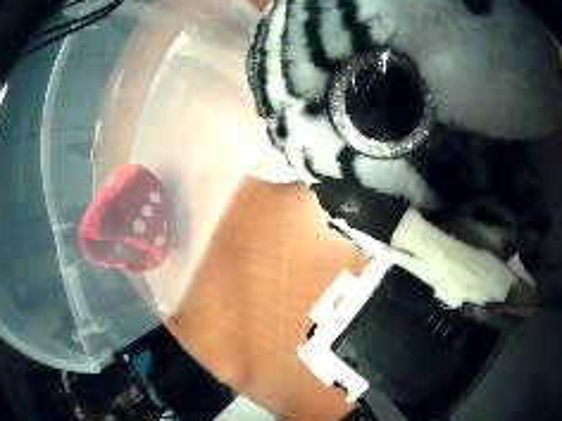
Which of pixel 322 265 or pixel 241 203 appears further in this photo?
pixel 241 203

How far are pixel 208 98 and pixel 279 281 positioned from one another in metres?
0.118

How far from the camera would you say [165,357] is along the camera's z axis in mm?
471

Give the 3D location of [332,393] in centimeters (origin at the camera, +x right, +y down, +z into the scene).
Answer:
(4.2, 15.6, 10.0)

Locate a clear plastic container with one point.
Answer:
(46,217)

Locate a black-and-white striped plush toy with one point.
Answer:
(475, 51)

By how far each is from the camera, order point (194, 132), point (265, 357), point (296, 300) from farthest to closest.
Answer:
point (265, 357), point (296, 300), point (194, 132)

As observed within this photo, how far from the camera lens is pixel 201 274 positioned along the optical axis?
6.88 inches

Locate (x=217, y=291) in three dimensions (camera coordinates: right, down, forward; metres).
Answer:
(-0.064, 0.079, 0.161)

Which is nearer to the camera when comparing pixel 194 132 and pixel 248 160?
pixel 194 132

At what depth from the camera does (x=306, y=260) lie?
105mm

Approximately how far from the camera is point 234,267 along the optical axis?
5.59 inches

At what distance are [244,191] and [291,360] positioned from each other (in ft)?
0.476

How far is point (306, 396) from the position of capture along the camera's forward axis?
116 mm

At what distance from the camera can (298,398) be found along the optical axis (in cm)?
12.1

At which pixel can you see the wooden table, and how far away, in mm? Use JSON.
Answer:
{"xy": [248, 288], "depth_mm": 136}

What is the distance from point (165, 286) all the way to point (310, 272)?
0.521 ft

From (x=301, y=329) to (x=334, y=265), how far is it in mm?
60

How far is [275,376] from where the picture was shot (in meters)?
0.135

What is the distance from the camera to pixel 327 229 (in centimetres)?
9.6
